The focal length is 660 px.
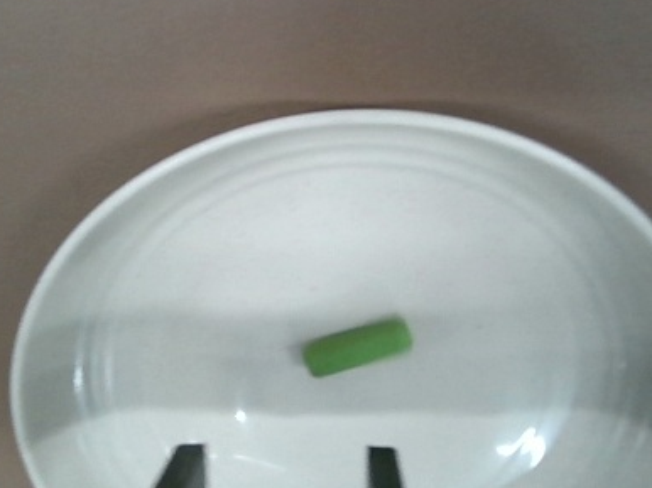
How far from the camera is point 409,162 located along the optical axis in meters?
0.17

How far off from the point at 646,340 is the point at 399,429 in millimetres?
80

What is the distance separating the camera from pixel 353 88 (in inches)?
6.62

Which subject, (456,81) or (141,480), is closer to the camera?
(456,81)

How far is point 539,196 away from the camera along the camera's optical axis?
0.546 ft

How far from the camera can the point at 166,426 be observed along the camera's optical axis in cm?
21.2

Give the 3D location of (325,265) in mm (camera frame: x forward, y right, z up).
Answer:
(186, 0, -6)

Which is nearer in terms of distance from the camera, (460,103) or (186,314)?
(460,103)

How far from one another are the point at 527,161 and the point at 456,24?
1.50 inches

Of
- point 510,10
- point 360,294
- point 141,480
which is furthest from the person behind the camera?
point 141,480

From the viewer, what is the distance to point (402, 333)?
7.63 inches

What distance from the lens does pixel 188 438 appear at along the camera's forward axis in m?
0.21

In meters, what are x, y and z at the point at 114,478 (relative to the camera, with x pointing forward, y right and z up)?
(0.211, -0.069, -0.076)

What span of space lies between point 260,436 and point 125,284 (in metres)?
0.07

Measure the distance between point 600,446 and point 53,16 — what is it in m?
0.20

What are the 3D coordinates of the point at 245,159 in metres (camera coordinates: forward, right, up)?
(0.161, -0.020, 0.021)

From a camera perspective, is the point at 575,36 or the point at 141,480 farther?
the point at 141,480

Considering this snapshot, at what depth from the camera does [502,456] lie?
0.22m

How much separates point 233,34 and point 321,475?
5.75 inches

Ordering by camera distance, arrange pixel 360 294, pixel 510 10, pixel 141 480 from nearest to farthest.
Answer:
1. pixel 510 10
2. pixel 360 294
3. pixel 141 480

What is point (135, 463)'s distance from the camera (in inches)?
8.43

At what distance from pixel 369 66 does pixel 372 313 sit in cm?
7.1

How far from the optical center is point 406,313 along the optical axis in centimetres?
19.3
